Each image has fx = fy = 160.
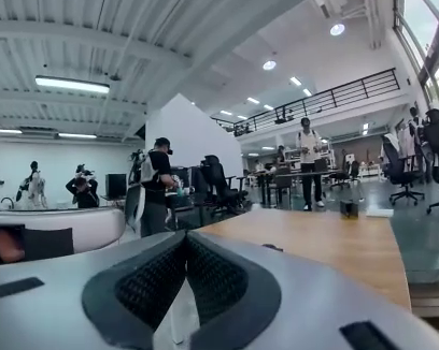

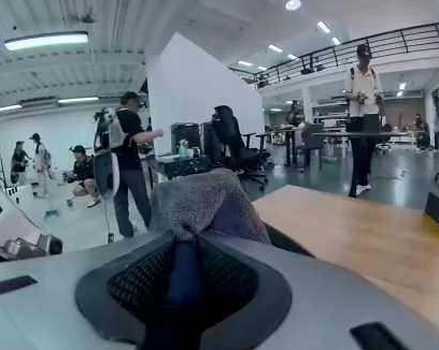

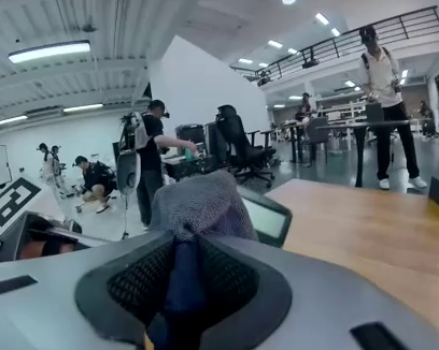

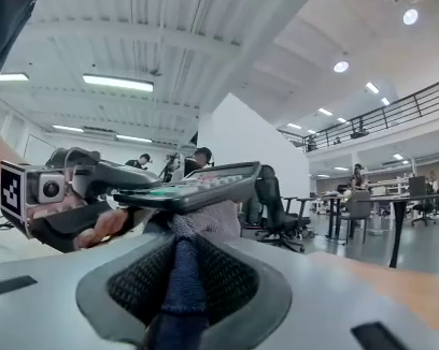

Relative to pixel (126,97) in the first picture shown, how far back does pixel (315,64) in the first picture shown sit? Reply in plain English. Relative to pixel (126,97) in the first picture shown, pixel (315,64) in the first picture shown is further back by 2.08 metres.
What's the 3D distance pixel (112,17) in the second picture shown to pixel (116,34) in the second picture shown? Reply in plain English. A straight line from pixel (112,17) in the second picture shown to pixel (116,34) in the second picture shown would be 0.47 metres long.
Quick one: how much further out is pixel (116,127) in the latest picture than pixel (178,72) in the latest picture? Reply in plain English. The depth gap between pixel (178,72) in the latest picture and the farther pixel (116,127) in the latest picture is 1.94 metres.
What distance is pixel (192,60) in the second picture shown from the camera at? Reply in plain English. The z-distance from the camera to pixel (192,60) in the second picture shown is 3.23 metres.
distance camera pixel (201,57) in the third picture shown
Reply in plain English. In camera coordinates, pixel (201,57) in the third picture shown has a depth of 3.47 metres.
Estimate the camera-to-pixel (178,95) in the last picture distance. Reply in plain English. Relative to the camera, pixel (178,95) in the last picture sits at a depth of 3.05 metres.
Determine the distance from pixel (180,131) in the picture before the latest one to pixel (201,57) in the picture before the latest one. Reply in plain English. The estimated distance from pixel (201,57) in the picture before the latest one to pixel (180,131) in the picture before the latest one is 2.17 metres.
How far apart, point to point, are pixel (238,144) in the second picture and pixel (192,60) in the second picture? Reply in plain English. distance from pixel (238,144) in the second picture to pixel (192,60) in the second picture is roughly 2.73 metres
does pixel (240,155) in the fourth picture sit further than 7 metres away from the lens No
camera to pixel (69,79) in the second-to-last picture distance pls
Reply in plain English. Pixel (69,79) in the second-to-last picture has a depth from the camera of 2.37 metres.
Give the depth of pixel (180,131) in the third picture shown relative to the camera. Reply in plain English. Pixel (180,131) in the third picture shown has a depth from the camera of 3.09 metres.
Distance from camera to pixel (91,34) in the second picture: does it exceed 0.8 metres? Yes
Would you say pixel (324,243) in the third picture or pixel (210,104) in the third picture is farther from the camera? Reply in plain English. Of pixel (324,243) in the third picture and pixel (210,104) in the third picture, the camera is farther from pixel (210,104) in the third picture.
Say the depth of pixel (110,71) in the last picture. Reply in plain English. From the lens, pixel (110,71) in the last picture is about 2.10 metres away.
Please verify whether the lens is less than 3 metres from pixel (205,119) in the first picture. No
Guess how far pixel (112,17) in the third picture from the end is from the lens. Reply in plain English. In camera coordinates, pixel (112,17) in the third picture from the end has a depth of 1.32 metres.
